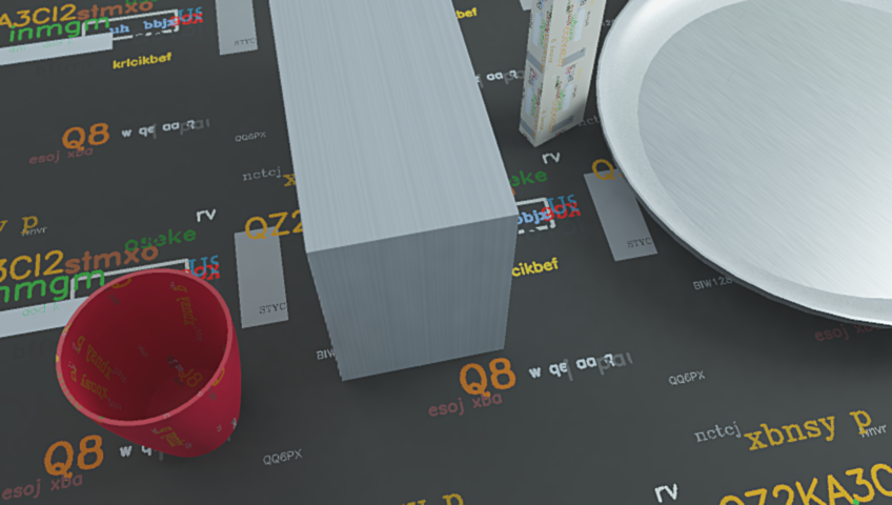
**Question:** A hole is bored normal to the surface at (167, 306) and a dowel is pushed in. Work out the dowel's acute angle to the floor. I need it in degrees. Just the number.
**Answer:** 9

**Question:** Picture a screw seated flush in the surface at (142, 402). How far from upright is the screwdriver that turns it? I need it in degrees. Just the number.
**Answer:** 76

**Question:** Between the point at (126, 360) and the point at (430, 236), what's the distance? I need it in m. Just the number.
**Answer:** 0.154

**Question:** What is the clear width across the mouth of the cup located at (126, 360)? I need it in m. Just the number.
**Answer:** 0.063

